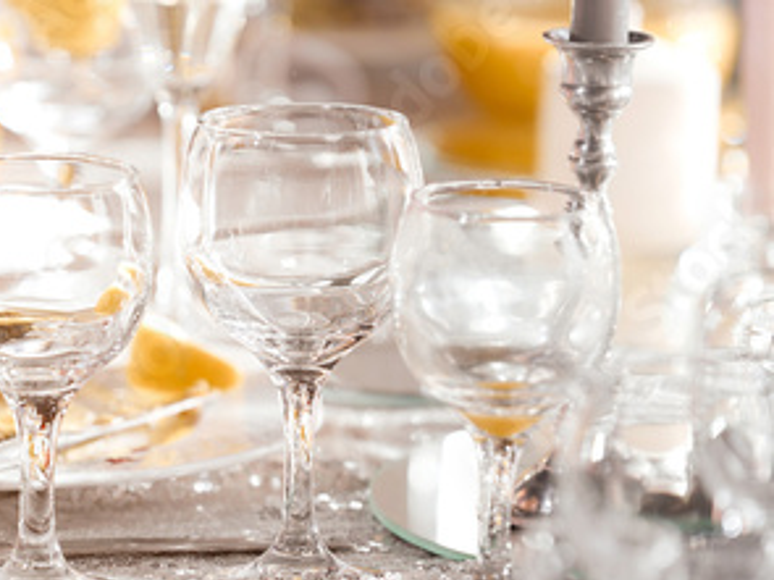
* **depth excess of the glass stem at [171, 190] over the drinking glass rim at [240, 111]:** 0.422 meters
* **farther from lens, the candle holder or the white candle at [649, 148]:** the white candle
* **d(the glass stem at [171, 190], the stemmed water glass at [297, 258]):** 0.460 meters
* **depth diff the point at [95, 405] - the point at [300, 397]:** 0.164 meters
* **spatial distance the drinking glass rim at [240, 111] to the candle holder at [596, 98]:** 0.129 meters
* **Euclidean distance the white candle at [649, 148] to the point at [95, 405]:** 0.483 meters
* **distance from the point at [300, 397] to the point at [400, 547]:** 0.075 meters
